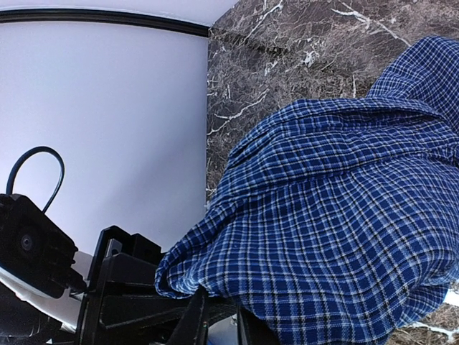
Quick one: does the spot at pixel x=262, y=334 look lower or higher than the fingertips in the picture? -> lower
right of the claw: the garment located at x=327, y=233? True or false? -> true
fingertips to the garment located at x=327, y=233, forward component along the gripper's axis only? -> about 15 mm
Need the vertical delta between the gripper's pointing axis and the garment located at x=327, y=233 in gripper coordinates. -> 21 mm up
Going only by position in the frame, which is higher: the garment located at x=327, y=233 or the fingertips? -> the garment located at x=327, y=233
